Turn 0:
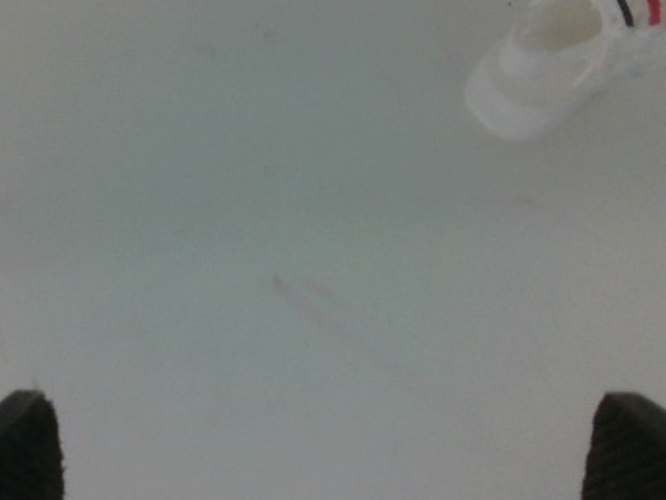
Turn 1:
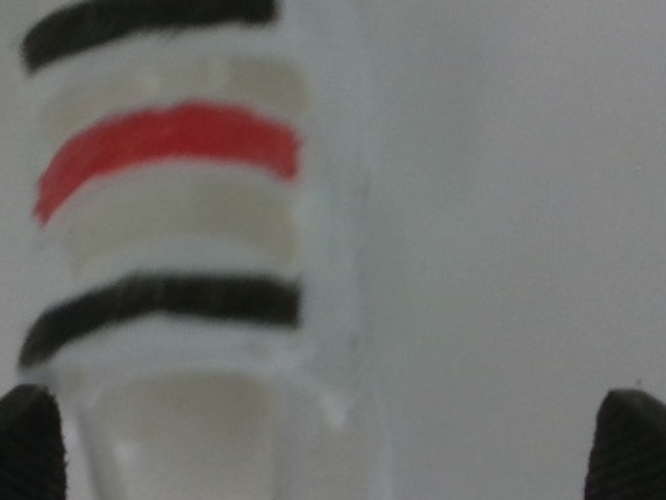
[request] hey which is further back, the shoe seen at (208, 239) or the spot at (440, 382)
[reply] the spot at (440, 382)
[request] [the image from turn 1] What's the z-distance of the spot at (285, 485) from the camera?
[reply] 17 centimetres
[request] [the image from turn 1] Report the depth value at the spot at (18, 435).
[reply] 10 centimetres
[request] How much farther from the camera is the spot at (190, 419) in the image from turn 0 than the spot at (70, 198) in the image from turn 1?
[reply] 23 centimetres
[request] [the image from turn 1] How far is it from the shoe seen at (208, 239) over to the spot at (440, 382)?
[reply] 6 centimetres
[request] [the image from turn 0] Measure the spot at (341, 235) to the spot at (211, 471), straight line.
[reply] 12 centimetres
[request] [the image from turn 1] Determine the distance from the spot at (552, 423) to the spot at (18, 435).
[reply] 11 centimetres
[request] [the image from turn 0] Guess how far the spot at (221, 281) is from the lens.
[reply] 40 centimetres
